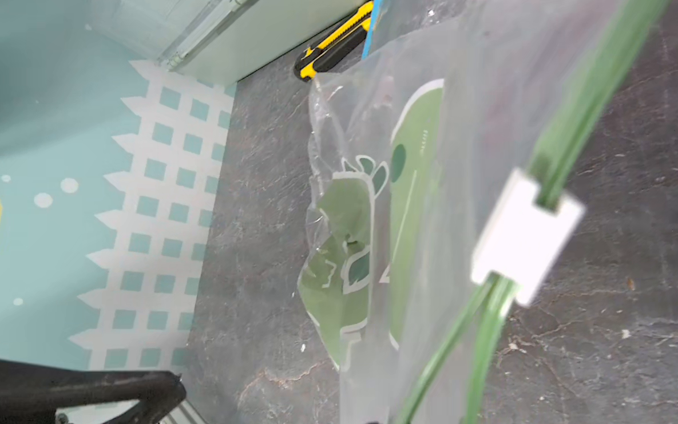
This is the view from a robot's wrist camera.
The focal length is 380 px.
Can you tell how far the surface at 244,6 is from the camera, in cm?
Roughly 45.4 centimetres from the viewpoint.
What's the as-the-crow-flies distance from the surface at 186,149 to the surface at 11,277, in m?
0.305 metres or so.
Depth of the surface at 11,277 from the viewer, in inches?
The surface at 11,277 sits about 23.8 inches away.
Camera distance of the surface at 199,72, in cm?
The camera is 67.2 centimetres from the surface at 199,72.
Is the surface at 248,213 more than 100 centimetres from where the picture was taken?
no
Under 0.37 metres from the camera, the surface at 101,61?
no
